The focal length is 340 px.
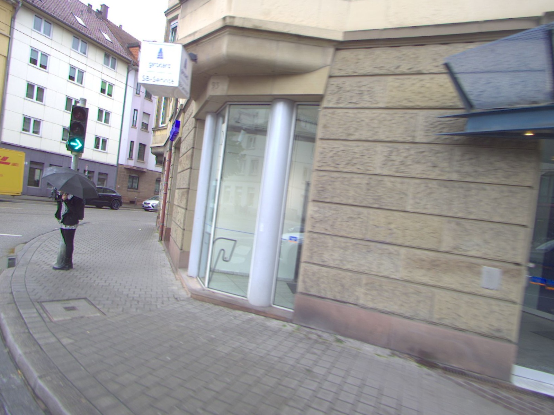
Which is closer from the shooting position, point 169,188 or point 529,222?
point 529,222

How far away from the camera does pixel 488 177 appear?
367cm

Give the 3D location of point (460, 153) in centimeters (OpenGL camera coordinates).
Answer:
(200, 57, -376)

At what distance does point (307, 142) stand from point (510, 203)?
4038 mm

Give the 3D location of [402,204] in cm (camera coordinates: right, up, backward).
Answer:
(145, 3, -398)

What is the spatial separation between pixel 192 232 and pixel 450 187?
463 centimetres

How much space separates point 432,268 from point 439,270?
0.27ft

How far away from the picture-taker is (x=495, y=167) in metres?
3.64

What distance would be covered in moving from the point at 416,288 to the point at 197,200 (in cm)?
381

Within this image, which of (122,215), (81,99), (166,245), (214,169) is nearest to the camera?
(214,169)

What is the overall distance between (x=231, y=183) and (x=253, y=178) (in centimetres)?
46

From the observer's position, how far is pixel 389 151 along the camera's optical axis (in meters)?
4.05

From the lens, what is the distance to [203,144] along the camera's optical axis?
661cm

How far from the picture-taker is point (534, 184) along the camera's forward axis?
351 centimetres

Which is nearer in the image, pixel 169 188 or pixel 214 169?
pixel 214 169

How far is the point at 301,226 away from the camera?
697 cm

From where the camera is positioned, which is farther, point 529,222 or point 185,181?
point 185,181

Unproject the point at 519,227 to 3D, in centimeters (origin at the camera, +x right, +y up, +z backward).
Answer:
(251, -20, -355)

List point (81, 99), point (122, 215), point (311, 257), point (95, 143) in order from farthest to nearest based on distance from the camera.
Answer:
point (95, 143), point (122, 215), point (81, 99), point (311, 257)

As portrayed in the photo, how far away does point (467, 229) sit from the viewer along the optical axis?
370 centimetres

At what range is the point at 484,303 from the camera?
360 cm

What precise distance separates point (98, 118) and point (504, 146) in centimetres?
3652

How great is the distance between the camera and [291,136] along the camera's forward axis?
4779mm
